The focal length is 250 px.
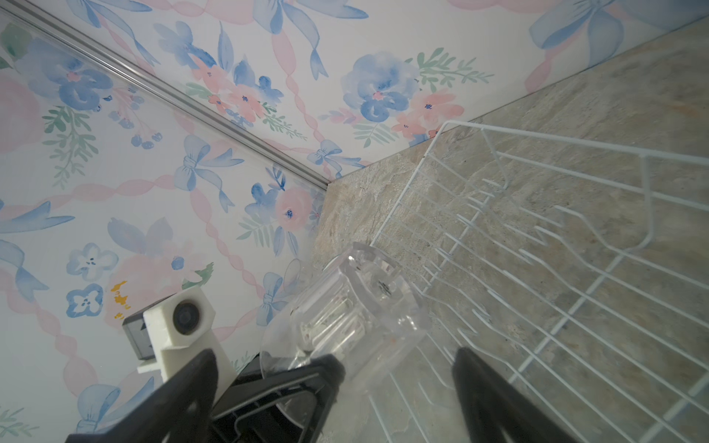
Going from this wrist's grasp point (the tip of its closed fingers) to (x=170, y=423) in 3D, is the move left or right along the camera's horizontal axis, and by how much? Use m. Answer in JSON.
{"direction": "left", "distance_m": 0.044}

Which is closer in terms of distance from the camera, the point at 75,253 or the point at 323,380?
the point at 323,380

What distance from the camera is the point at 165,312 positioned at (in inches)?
6.21

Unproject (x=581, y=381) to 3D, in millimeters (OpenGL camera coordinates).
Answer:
(245, -148, -246)

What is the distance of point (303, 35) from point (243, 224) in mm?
470

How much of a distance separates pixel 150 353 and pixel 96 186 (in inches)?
22.15

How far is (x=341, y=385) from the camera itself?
0.14 m

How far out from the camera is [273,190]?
782 mm

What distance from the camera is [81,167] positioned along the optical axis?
520 mm

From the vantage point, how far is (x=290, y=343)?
6.04 inches

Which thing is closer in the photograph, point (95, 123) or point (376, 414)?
point (376, 414)

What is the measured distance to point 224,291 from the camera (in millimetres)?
660

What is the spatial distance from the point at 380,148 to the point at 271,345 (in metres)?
0.56

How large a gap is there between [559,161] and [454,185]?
5.70 inches

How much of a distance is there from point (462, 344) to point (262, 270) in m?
0.55

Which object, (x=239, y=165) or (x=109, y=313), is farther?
(x=239, y=165)

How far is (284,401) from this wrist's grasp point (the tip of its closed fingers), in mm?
82

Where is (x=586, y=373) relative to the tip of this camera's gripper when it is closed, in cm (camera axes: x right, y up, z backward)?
(25.1, -9.0, -15.1)

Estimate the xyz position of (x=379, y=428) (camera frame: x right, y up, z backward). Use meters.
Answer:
(0.072, -0.309, -0.395)

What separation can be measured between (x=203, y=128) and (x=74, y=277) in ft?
1.38

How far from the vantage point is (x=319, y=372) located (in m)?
0.13

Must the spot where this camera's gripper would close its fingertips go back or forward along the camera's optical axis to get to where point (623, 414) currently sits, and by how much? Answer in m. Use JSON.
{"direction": "forward", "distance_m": 0.126}

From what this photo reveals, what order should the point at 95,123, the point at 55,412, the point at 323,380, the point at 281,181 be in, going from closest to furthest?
the point at 323,380 < the point at 55,412 < the point at 95,123 < the point at 281,181

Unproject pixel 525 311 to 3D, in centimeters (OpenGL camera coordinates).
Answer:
(23.1, -10.2, -30.0)

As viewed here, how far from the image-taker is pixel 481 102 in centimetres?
44.4

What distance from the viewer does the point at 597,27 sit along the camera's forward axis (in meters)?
0.31

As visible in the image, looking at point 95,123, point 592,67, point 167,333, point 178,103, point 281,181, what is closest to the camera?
point 167,333
